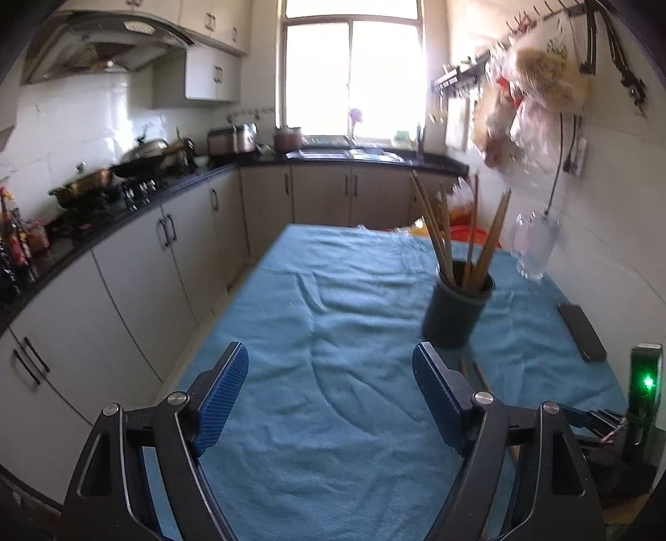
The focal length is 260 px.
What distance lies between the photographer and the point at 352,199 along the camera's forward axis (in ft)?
5.003

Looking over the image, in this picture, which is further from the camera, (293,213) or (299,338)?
(293,213)

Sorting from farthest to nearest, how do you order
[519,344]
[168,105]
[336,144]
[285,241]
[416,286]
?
[336,144] > [168,105] > [285,241] > [416,286] > [519,344]

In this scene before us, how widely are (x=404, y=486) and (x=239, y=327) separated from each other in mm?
293

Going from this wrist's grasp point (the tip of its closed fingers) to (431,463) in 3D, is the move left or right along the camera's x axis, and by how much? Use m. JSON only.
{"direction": "right", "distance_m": 0.100}

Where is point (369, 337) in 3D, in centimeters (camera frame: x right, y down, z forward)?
(5.2, 8.3, 34.3)

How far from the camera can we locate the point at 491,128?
769 millimetres

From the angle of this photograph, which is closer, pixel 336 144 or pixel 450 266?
pixel 450 266

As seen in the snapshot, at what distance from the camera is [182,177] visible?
1145 mm

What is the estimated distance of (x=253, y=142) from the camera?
1.517m

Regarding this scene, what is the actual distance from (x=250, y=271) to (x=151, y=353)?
3.338ft

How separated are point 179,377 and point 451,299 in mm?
1226

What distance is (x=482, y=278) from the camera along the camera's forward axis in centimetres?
30.2

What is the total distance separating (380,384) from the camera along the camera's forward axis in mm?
278

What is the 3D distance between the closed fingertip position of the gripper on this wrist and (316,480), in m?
0.160

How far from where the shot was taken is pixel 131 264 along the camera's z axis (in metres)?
0.735

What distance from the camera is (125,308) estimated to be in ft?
2.341

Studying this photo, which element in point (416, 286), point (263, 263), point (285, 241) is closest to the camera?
point (416, 286)

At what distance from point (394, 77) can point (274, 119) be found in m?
1.034

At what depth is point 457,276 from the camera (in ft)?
1.071

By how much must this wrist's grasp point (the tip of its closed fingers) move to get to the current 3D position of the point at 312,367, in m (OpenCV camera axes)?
(-0.022, 0.074, 0.167)

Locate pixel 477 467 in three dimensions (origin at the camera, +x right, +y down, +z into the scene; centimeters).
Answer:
(3.6, 4.7, 4.2)

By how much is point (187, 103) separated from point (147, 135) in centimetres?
35.6

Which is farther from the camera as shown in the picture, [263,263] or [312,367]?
[263,263]

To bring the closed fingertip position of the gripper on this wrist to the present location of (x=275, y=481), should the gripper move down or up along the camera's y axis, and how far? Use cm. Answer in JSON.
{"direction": "down", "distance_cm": 15.2}

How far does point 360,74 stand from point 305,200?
1205 millimetres

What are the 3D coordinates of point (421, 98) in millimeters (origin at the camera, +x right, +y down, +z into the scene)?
(696, -1375, 1525)
